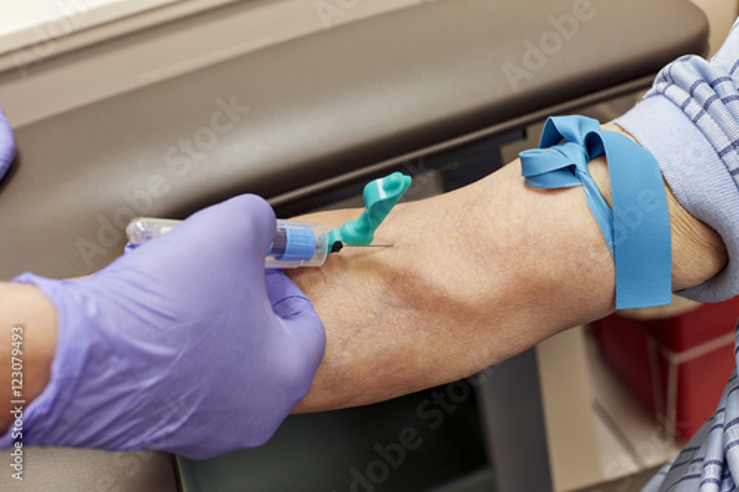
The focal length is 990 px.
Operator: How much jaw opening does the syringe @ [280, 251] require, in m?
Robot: 0.022 m
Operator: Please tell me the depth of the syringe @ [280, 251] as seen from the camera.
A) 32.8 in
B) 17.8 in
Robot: B
